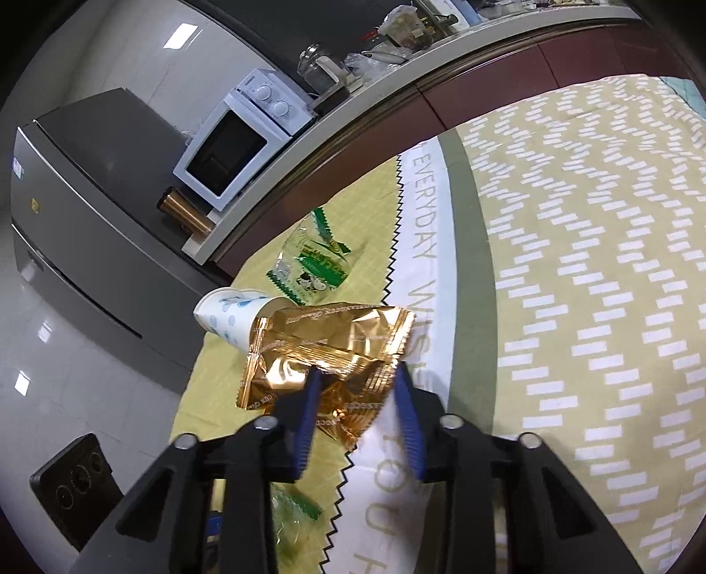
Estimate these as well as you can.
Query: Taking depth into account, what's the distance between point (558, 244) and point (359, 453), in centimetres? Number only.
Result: 14.9
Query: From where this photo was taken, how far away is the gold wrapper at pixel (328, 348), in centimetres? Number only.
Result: 14.1
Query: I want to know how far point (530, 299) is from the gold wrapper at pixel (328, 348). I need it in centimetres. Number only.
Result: 10.5
